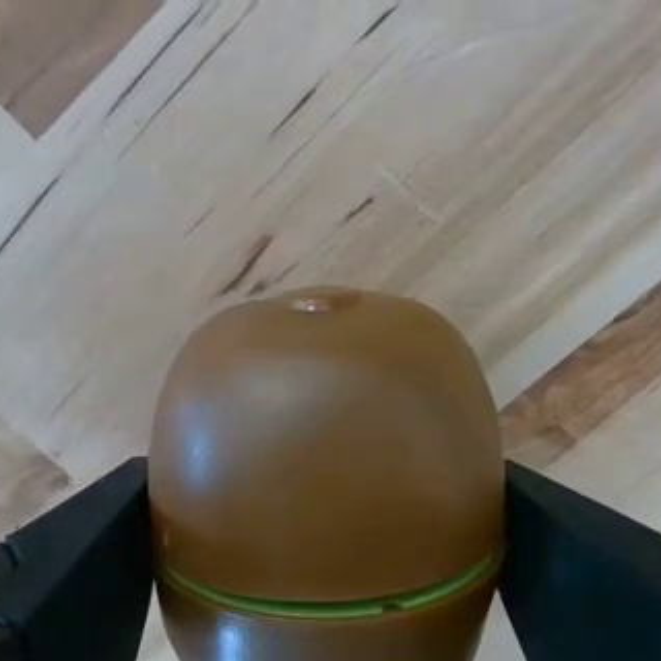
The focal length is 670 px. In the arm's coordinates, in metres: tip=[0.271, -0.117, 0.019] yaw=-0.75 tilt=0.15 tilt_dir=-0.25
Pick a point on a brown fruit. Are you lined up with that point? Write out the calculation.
Brown fruit: pixel (325, 451)
Spot straight below the gripper: (316, 495)
Gap right in the picture ≈ -0.005 m
Gap up in the picture ≈ 0.019 m
Picture right, in the arm's axes = (cos(yaw), sin(yaw)) = (cos(-0.75), sin(-0.75)) = (0.732, -0.682)
Picture up, in the arm's axes = (-sin(yaw), cos(yaw)) = (0.682, 0.732)
Move = gap right * picture right + gap up * picture up = -0.005 * (0.732, -0.682) + 0.019 * (0.682, 0.732) = (0.009, 0.017) m
Goal = tip + move = (0.271, -0.117) + (0.009, 0.017) = (0.280, -0.100) m
Distance to move = sqrt(0.009^2 + 0.017^2) = 0.019 m
Lined up (within 0.02 m)? 0.019 < 0.02, so yes
